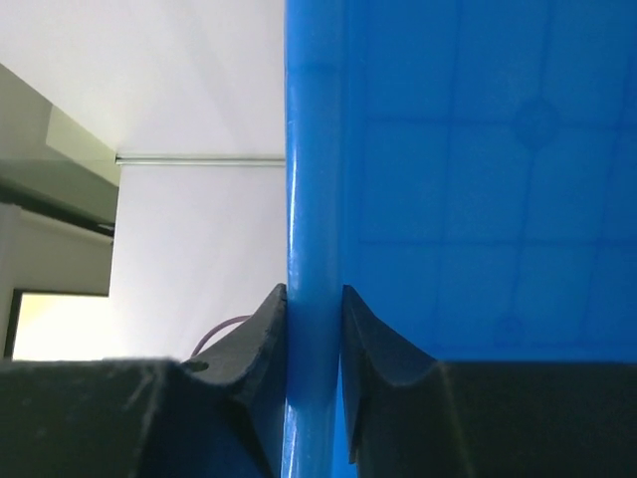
Is the blue tub at (478, 199) nearer to the camera than the spot at pixel (337, 277), or the other way round? spot at pixel (337, 277)
What depth would a depth sensor at the camera report for the spot at pixel (319, 282)? (in meters) 0.116
What's the distance to the spot at pixel (442, 102) from the camera position? (in meters) 0.163
What's the distance from my viewpoint to the spot at pixel (157, 183)? (in meters) 1.037
How long would a straight line from the spot at pixel (293, 98) to the blue tub at (478, 199) be? (in meters) 0.101
